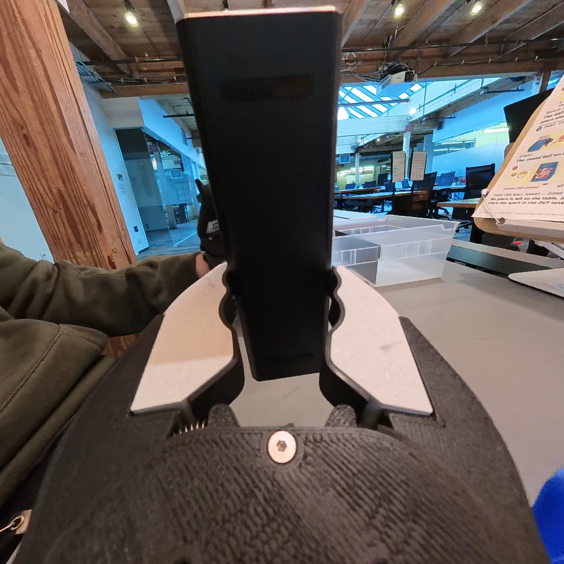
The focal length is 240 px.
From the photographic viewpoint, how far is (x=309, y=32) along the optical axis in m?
0.071

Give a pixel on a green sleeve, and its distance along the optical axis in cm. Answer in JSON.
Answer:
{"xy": [91, 293], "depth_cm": 34.5}

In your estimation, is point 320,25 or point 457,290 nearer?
point 320,25

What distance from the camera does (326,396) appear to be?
7.8cm

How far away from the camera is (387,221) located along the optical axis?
589 mm

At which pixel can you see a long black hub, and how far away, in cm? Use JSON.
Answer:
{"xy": [265, 158], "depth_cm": 8.7}

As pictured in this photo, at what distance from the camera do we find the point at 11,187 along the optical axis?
256.3 cm

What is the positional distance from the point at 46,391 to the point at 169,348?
0.227 meters

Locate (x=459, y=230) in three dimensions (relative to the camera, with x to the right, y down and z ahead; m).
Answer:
(3.127, -0.913, 4.167)

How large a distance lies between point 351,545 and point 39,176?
40.44 inches

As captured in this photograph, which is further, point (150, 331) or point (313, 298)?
point (313, 298)

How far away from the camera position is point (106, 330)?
1.173 feet

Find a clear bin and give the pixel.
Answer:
[393,247]

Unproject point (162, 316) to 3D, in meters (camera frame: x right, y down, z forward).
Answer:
(-0.046, 0.013, 0.090)

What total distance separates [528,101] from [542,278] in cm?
173.1

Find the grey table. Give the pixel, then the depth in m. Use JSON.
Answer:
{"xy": [457, 320], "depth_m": 0.305}

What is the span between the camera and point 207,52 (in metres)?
0.071

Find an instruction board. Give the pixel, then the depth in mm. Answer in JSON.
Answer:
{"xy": [525, 171], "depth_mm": 357}

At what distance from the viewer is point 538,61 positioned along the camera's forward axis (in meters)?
4.949

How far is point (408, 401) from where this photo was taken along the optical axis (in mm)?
63

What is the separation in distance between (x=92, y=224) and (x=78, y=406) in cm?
72.1

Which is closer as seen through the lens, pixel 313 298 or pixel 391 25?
pixel 313 298
